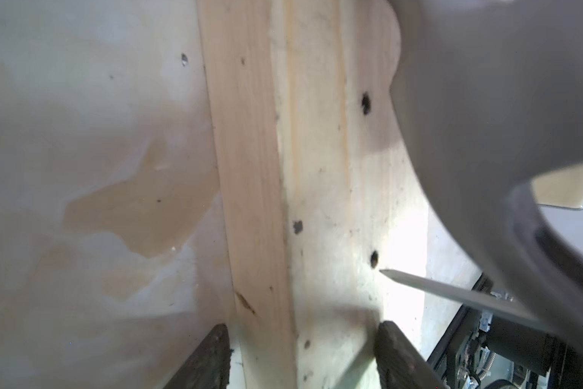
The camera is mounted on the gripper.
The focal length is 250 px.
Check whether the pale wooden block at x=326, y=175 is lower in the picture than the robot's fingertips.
no

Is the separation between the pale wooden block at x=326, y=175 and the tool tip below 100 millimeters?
yes

